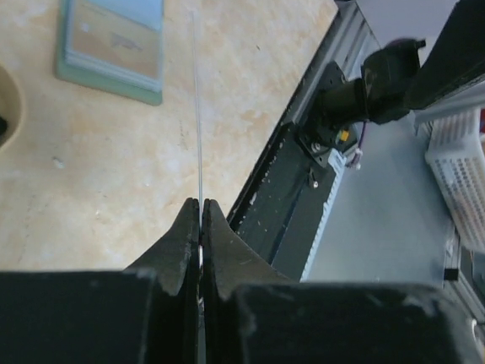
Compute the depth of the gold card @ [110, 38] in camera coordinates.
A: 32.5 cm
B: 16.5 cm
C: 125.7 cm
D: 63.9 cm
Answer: A
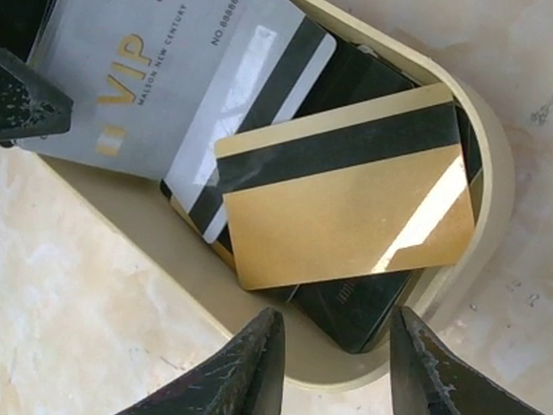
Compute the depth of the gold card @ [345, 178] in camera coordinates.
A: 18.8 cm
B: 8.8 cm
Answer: A
